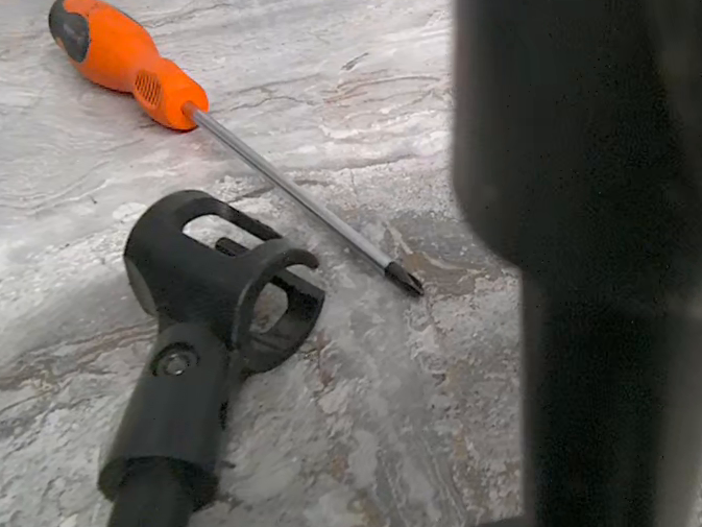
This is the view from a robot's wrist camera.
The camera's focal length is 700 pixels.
how much farther the orange-handled screwdriver at (173, 93) is than the spot at pixel (240, 252):
10.2 cm
how much farther the spot at pixel (98, 274) is than the black mic clip at (225, 291):
6.4 cm
how much farther the spot at pixel (358, 75) is than the spot at pixel (271, 196):
7.7 cm
how much farther the spot at pixel (415, 3) is than the spot at pixel (406, 119):
10.9 cm
the spot at pixel (336, 414) distance from viewpoint:
20.5 cm
spatial distance the black mic clip at (225, 291) to the orange-handled screwdriver at (173, 93):
15.0 cm
direct distance the spot at pixel (98, 274)–the spot at pixel (406, 119):
14.1 cm
